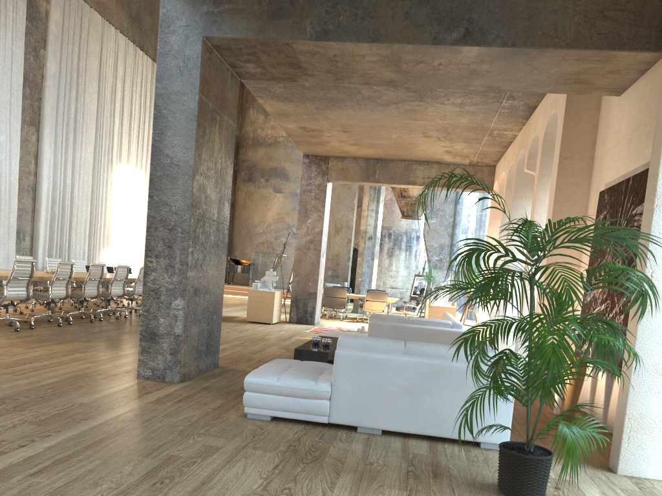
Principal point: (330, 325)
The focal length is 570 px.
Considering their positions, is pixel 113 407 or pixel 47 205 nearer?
pixel 113 407

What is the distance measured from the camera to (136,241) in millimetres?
21731

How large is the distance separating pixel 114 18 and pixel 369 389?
19697 mm

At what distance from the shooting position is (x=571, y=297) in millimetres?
2877

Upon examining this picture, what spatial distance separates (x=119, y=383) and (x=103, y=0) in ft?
58.5

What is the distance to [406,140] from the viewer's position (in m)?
10.8

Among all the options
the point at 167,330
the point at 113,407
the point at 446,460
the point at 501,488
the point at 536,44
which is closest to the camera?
the point at 501,488

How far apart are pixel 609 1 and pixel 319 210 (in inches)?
337

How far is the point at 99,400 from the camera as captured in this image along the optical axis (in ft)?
15.1

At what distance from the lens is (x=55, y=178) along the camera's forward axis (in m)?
16.5

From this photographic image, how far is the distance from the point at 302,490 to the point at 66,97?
17.3 metres

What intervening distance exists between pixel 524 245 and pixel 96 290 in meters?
8.72

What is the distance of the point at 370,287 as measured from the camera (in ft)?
68.6

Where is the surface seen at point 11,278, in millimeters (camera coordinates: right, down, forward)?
(-4395, -644, 7827)

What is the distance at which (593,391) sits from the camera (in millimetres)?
5672

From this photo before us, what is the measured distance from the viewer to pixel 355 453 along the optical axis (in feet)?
12.5

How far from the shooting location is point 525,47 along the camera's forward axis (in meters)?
4.86

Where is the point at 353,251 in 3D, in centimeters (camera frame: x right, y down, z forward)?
(110, -351, 2724)

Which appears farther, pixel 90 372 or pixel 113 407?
pixel 90 372

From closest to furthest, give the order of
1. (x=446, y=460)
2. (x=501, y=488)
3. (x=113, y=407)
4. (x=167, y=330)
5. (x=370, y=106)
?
1. (x=501, y=488)
2. (x=446, y=460)
3. (x=113, y=407)
4. (x=167, y=330)
5. (x=370, y=106)

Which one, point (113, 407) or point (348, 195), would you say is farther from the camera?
point (348, 195)

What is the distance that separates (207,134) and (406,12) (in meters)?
2.15

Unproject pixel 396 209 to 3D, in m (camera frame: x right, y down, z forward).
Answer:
(2.99, -5.25, 25.85)
